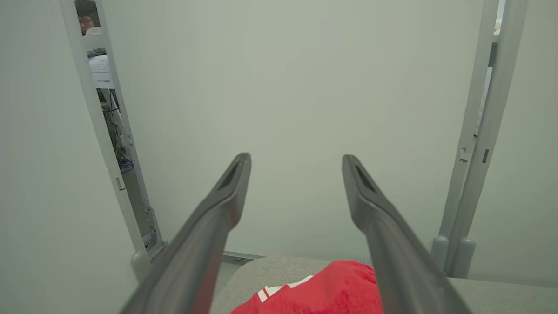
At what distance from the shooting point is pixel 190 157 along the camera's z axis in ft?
2.40

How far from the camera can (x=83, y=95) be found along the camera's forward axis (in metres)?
0.46

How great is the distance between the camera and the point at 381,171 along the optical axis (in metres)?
0.59

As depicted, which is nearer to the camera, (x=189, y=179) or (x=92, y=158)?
(x=92, y=158)

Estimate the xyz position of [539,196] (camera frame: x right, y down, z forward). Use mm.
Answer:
(633, 98, 502)

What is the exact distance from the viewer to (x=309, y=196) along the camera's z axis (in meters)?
0.67

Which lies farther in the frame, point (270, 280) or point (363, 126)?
point (363, 126)

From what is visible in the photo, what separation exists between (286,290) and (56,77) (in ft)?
1.79

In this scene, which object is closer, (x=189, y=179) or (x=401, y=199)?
(x=401, y=199)

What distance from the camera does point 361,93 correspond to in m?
0.54

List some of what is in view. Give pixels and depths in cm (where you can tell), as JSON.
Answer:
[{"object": "pale partition panel", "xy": [296, 82], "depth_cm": 56.6}, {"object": "person", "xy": [86, 17]}]

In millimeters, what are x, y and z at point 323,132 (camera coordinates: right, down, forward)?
(119, -65, 592)

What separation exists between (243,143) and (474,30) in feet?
1.98

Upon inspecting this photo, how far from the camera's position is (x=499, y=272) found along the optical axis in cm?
59.7

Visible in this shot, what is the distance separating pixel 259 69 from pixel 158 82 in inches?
12.44

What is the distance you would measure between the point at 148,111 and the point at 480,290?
0.89 meters

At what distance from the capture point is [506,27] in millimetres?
416

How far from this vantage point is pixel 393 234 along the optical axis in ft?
0.22
